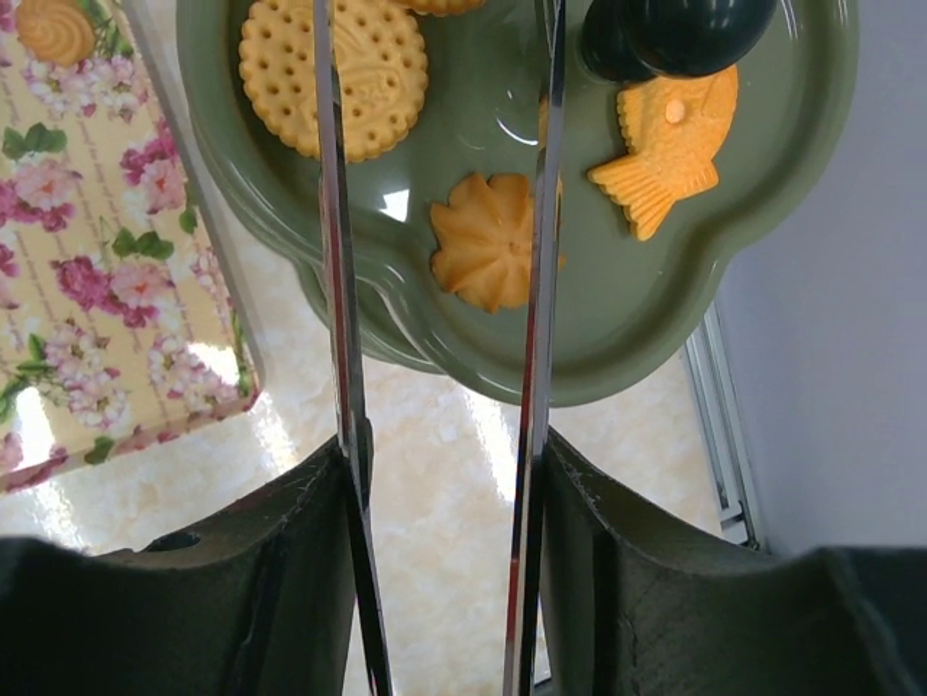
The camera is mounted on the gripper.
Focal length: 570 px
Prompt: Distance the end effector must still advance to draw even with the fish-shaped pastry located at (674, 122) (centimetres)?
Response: Roughly 8cm ahead of the tips.

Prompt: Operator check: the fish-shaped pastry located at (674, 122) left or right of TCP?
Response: I'm going with right.

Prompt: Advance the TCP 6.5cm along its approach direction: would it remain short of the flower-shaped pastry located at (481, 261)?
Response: Nope

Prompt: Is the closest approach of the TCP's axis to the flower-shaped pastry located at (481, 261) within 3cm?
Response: Yep

